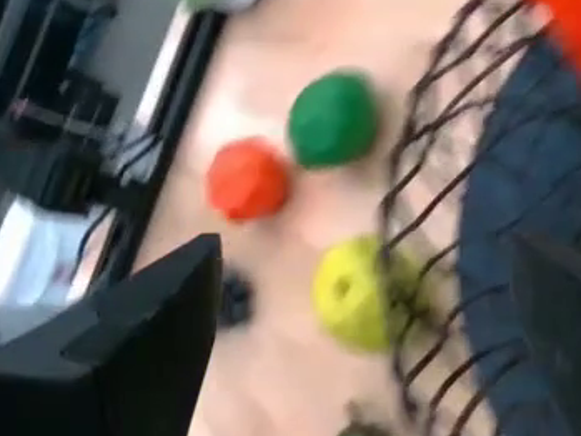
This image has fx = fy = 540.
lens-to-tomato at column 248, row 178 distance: 470 millimeters
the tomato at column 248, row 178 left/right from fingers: 66 millimeters to the left
